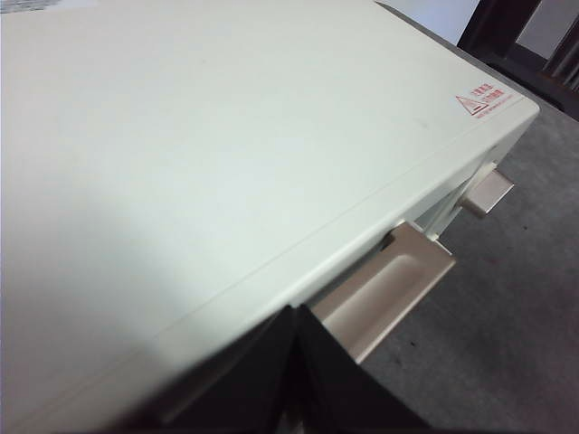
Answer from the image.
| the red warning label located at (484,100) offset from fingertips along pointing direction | 5.4 in. |
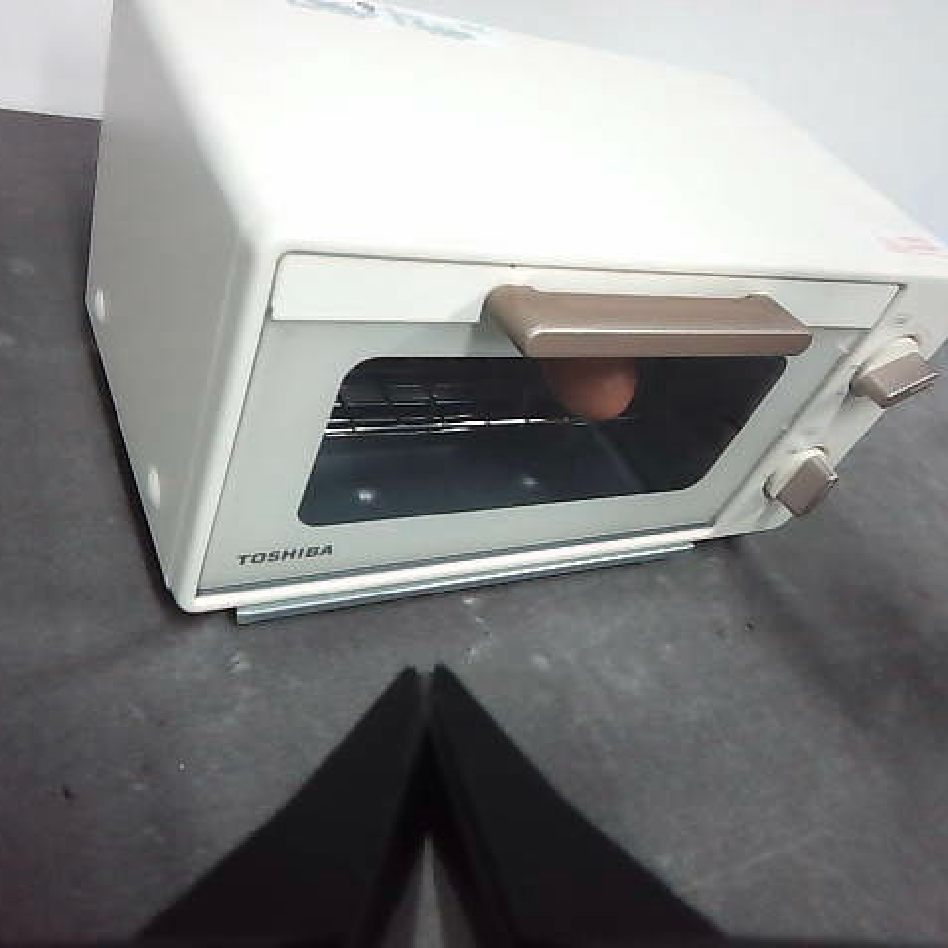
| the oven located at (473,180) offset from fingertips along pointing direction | 8.9 in. |
